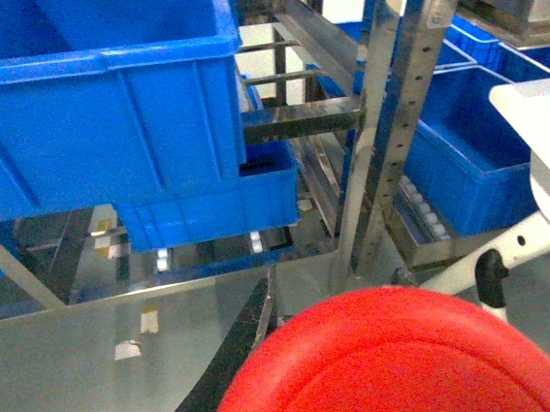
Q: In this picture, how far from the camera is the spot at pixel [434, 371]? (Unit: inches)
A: 2.6 in or so.
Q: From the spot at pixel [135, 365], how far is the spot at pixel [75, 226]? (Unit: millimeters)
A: I get 390 mm.
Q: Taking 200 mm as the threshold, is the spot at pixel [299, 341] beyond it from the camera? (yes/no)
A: no
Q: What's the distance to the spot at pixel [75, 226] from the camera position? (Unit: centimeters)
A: The camera is 100.4 cm from the spot at pixel [75, 226].
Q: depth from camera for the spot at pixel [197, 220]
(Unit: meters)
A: That's 0.919 m.
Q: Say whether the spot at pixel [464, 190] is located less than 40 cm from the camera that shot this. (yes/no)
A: no
